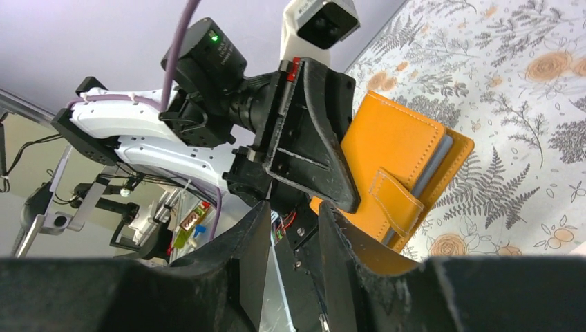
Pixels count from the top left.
<question>Checking: how far is the surface at (430, 31) from my camera right now?
a) 21 inches b) 34 inches c) 12 inches</question>
<answer>a) 21 inches</answer>
<question>Range to the surface at (52, 81)?
a) 25 inches b) 84 inches c) 46 inches</question>
<answer>a) 25 inches</answer>
<question>Is it the surface at (398, 224) or the surface at (81, 86) that's closer to the camera?
a) the surface at (398, 224) b) the surface at (81, 86)</question>
<answer>a) the surface at (398, 224)</answer>
